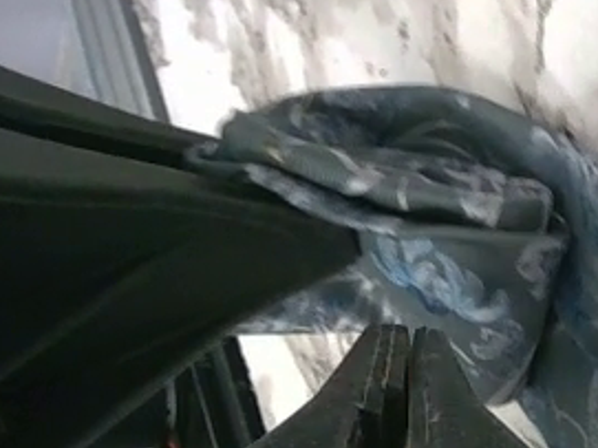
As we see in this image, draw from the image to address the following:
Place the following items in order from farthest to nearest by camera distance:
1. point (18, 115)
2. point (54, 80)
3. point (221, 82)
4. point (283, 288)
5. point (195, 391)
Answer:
point (54, 80) → point (195, 391) → point (221, 82) → point (283, 288) → point (18, 115)

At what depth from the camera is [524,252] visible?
159 mm

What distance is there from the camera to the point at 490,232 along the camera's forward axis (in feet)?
0.520

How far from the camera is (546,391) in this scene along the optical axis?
17.3 cm

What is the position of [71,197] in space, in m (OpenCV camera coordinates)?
(-0.035, -0.004, 0.143)

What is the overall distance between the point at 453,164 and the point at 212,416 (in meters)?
0.230

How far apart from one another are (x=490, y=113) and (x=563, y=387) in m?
0.058

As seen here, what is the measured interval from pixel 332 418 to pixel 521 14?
0.381 feet

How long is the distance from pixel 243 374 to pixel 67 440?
0.199m

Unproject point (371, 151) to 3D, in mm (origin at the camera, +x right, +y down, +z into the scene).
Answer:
(14, -14, 170)

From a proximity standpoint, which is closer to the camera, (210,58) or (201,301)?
(201,301)

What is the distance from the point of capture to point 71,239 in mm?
149

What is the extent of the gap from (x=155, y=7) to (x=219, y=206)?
0.296m

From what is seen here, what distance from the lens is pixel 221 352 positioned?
0.370 metres

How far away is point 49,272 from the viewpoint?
15.1 cm

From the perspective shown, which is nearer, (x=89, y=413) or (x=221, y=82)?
(x=89, y=413)

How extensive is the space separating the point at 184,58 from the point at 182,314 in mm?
248

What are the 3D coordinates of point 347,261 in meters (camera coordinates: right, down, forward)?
(0.010, 0.008, 0.175)

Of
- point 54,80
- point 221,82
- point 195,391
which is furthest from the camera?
point 54,80

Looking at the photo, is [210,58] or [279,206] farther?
[210,58]

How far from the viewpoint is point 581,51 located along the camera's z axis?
16.7 cm

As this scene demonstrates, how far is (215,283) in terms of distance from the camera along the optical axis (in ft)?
0.550

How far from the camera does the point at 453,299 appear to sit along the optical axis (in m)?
0.166
